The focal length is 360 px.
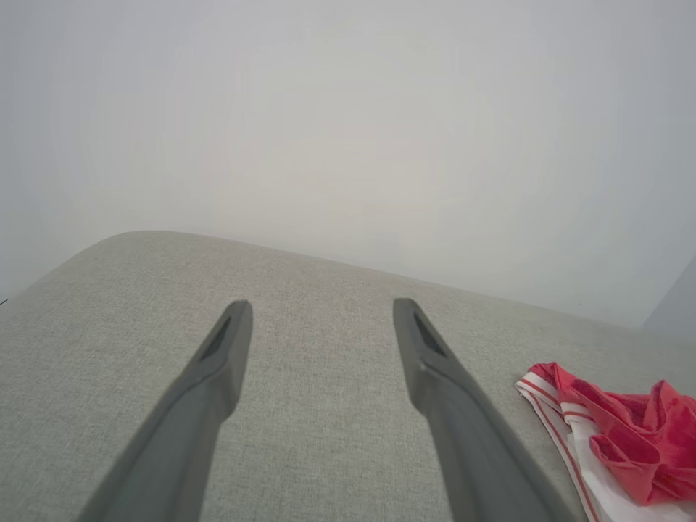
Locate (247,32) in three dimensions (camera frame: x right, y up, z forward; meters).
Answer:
(-0.135, 0.309, 0.454)

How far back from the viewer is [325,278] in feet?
1.269

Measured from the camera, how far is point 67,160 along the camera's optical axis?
53.5 centimetres

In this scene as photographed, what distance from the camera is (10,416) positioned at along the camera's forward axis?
0.641 ft

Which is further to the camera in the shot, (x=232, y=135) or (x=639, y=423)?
(x=232, y=135)

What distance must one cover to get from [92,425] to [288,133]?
17.44 inches

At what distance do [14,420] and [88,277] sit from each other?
0.162 m

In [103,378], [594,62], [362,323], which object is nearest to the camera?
[103,378]

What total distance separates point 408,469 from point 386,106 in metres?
0.457

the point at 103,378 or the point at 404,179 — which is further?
the point at 404,179

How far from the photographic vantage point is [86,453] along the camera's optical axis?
190 mm

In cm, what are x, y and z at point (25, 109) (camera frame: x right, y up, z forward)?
(-50.2, 23.6, 49.5)

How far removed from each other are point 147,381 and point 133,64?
1.532 feet

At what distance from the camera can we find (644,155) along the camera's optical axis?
0.558m

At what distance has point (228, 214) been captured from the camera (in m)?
0.591

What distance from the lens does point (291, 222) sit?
59.8 centimetres

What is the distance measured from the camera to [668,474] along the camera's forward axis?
0.729 ft

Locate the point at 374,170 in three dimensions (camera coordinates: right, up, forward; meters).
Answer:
(0.040, 0.144, 0.557)

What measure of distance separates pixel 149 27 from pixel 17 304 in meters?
0.397

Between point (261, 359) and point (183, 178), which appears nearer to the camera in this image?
point (261, 359)

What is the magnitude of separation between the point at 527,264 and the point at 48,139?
832 millimetres

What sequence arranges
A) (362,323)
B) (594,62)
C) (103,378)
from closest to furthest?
(103,378) < (362,323) < (594,62)

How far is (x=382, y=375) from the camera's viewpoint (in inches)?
10.85
